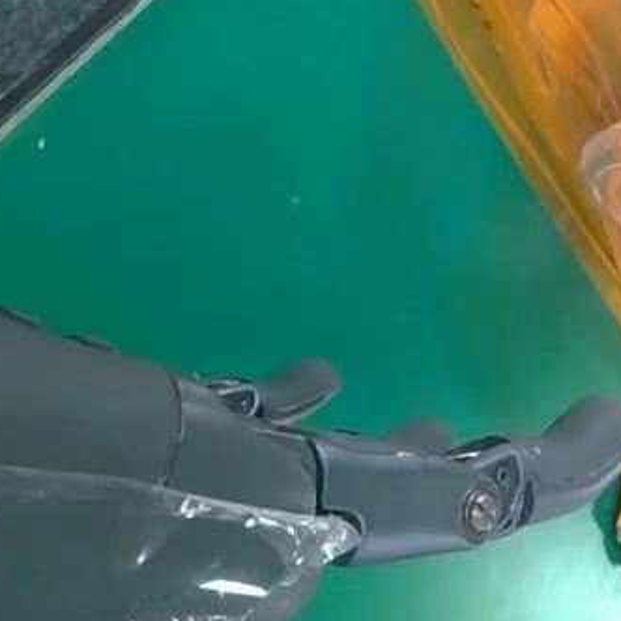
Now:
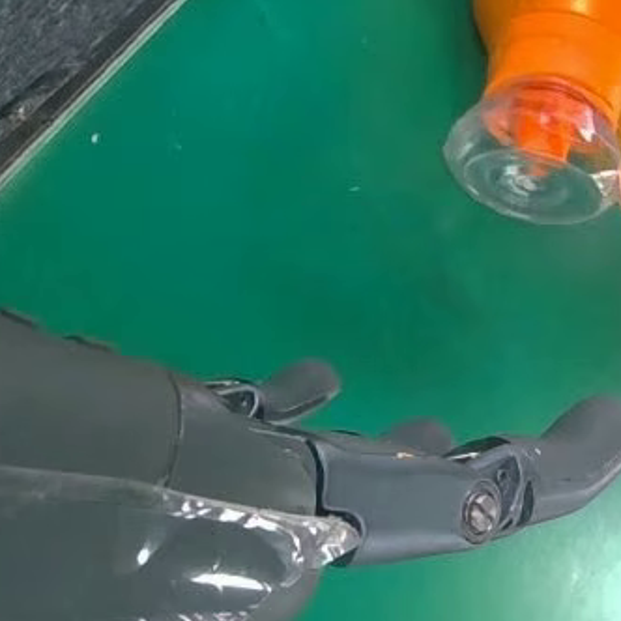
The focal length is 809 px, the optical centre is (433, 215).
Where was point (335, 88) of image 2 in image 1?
[280, 103]
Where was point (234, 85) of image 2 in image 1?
[181, 96]
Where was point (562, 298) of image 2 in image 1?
[494, 311]
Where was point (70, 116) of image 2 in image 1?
[19, 121]
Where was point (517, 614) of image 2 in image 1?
[437, 613]
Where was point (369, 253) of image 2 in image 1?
[306, 262]
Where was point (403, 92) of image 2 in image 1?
[346, 109]
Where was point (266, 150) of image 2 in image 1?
[210, 160]
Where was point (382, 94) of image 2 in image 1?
[326, 110]
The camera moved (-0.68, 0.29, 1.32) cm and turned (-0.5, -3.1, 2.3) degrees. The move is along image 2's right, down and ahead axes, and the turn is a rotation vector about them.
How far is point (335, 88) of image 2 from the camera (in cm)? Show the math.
Same point in image 1: (280, 103)
Lens distortion: small
Without the rotation = (280, 103) rotated by (0.5, 3.1, -2.3) degrees = (320, 102)
Parallax in x = 320 - 335 = -15 px
Pixels from centre = 320 - 433 = -113 px
Depth = (focal length · move right - pixels from centre · move ahead) / parallax = (809 · (-0.68) - (-113) · 1.32) / (-15) = (-550.12 - (-149.16)) / (-15) = -400.96 / (-15) = 26.7 cm
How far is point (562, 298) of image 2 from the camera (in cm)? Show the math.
Same point in image 1: (494, 311)
Lens distortion: small
Without the rotation = (494, 311) rotated by (0.5, 3.1, -2.3) degrees = (542, 301)
Parallax in x = 542 - 562 = -20 px
Pixels from centre = 542 - 433 = 109 px
Depth = (focal length · move right - pixels from centre · move ahead) / parallax = (809 · (-0.68) - 109 · 1.32) / (-20) = (-550.12 - 143.88) / (-20) = -694 / (-20) = 34.7 cm
